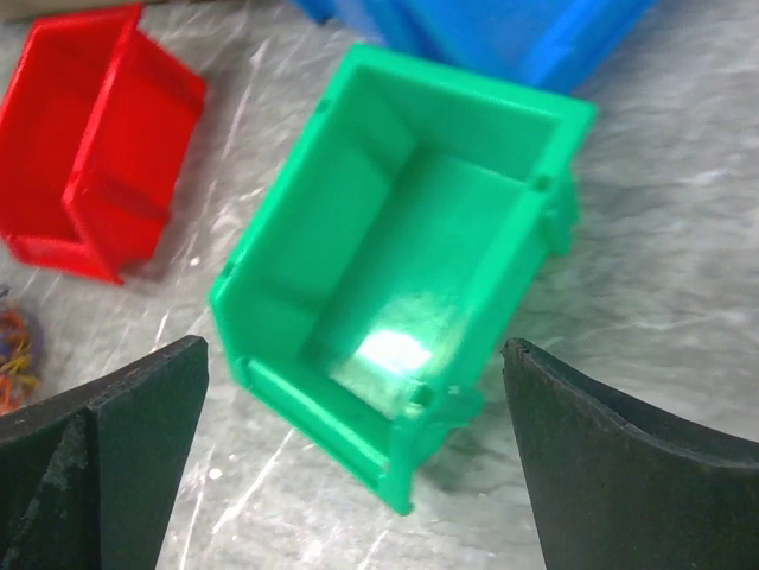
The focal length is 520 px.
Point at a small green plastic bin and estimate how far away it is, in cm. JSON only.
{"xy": [413, 220], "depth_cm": 29.5}
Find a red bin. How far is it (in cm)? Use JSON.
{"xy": [71, 190], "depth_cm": 31.1}
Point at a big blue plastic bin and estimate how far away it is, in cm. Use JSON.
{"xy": [563, 30], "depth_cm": 22.4}
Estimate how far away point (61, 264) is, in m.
0.369
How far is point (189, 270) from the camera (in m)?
0.361
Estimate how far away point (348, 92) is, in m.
0.244
